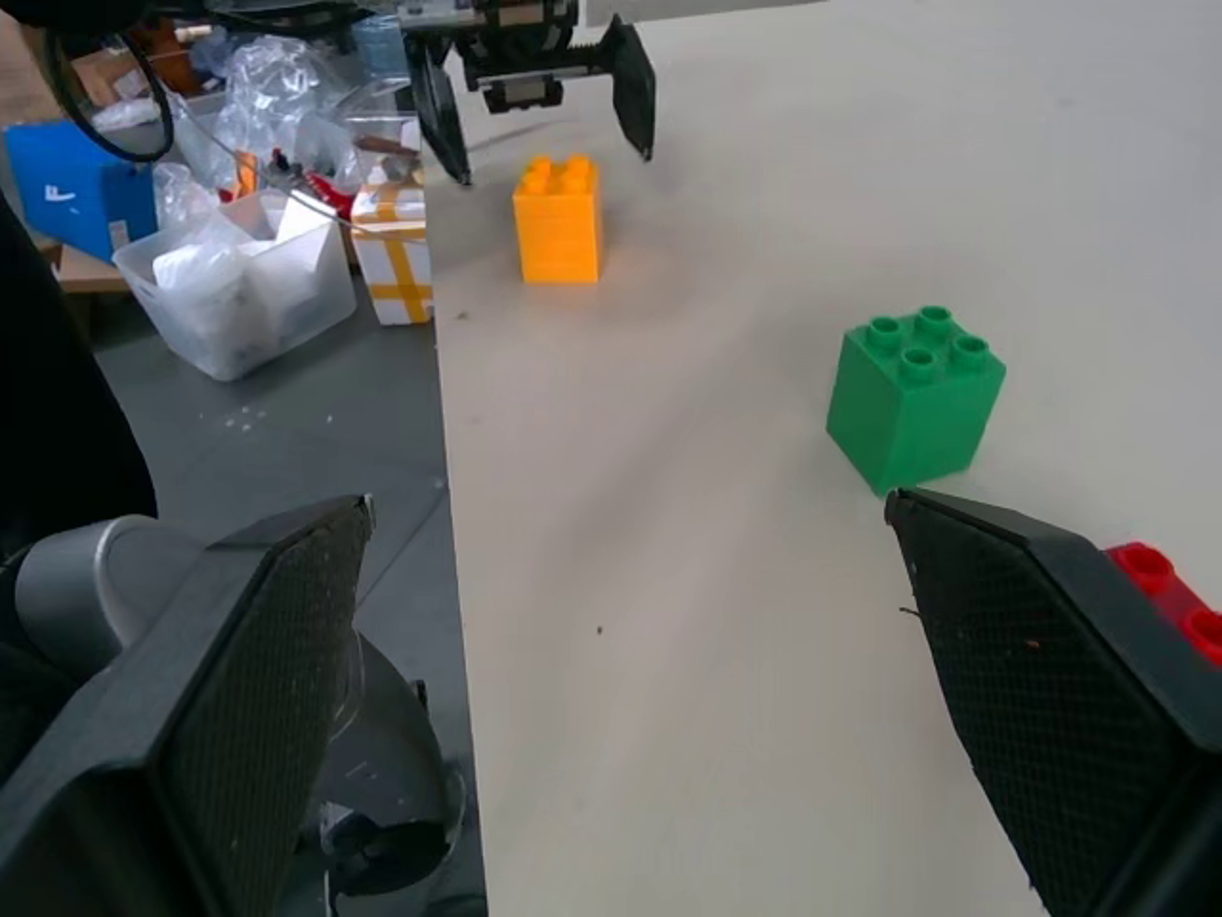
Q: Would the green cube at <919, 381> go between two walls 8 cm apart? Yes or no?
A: Yes.
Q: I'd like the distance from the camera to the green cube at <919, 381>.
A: 0.196 m.
